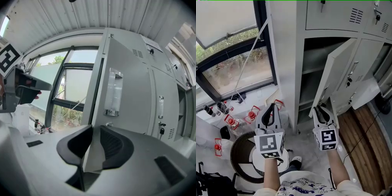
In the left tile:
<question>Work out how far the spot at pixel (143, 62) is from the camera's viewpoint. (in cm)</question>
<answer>24.2</answer>
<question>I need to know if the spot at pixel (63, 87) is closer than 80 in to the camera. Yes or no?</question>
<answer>Yes</answer>
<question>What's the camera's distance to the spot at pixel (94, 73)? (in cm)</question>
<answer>24.3</answer>
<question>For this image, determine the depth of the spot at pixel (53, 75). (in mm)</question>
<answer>1129</answer>
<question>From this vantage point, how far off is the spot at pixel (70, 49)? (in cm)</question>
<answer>116.7</answer>
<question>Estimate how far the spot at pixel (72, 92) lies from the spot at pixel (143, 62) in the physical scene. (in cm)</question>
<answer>127.9</answer>
